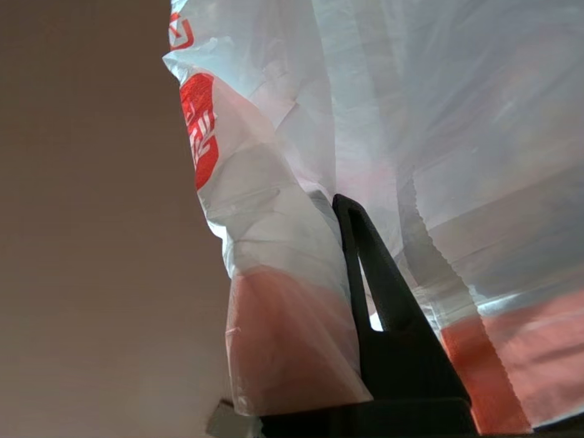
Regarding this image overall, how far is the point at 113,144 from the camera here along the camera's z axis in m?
0.718

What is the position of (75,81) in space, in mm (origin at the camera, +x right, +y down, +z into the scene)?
(-370, -235, 697)

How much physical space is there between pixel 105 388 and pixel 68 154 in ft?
1.365

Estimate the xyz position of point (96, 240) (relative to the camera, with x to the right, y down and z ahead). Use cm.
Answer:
(-36.5, 4.1, 76.0)

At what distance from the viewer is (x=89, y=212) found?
74.9cm

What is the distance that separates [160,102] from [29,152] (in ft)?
0.865

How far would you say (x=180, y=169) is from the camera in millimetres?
718

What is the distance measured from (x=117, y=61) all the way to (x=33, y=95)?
0.165 metres

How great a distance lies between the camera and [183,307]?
0.754 metres

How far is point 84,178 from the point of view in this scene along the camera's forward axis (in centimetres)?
73.6

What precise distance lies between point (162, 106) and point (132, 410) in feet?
1.754

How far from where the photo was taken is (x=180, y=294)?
0.755m

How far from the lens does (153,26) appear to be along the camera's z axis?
0.668 m

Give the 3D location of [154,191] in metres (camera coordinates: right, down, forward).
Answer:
(-0.247, -0.049, 0.731)

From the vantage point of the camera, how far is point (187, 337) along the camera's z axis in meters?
0.755

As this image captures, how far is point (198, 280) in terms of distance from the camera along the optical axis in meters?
0.754

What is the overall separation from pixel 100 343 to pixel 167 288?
0.157m

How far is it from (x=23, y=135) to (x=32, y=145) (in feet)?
0.078
